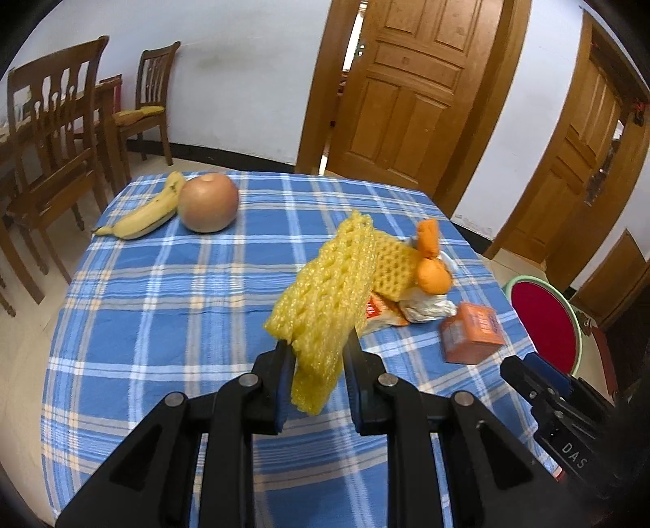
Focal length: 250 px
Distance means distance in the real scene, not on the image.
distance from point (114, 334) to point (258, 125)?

1452 millimetres

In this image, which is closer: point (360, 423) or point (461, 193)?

point (360, 423)

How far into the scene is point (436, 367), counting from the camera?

202 millimetres

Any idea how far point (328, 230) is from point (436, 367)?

203 millimetres

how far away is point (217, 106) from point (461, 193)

1549 millimetres

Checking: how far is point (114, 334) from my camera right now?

154 millimetres

